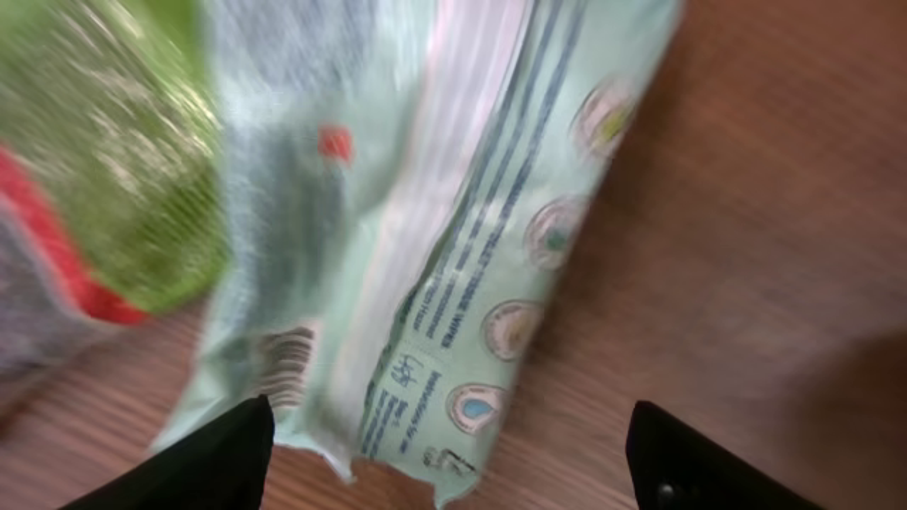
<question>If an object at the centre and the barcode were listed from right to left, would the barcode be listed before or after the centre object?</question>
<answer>after</answer>
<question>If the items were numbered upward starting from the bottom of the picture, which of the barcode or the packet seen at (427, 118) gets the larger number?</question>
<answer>the packet</answer>
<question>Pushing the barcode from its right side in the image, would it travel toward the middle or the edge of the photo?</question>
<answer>the edge</answer>
